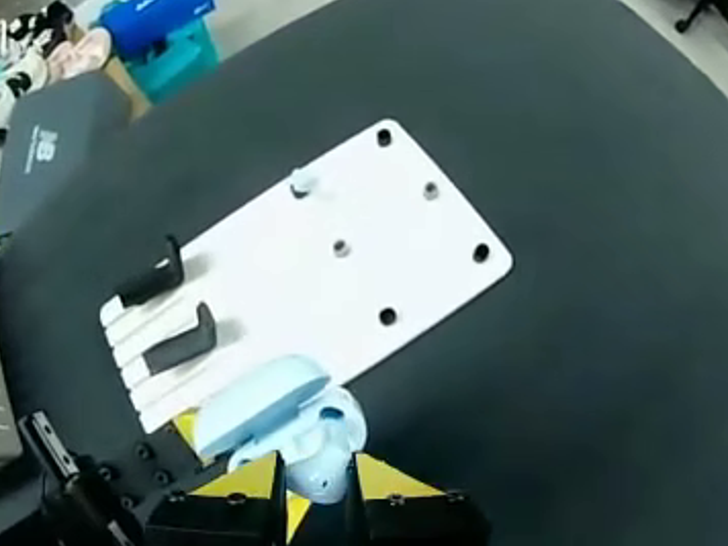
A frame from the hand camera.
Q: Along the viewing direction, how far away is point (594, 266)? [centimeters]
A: It's about 29.9 centimeters away.
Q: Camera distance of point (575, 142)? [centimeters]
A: It's 33.2 centimeters away.
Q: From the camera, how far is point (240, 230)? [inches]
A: About 12.9 inches.
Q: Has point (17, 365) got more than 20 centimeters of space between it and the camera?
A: yes
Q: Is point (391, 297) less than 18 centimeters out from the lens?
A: no
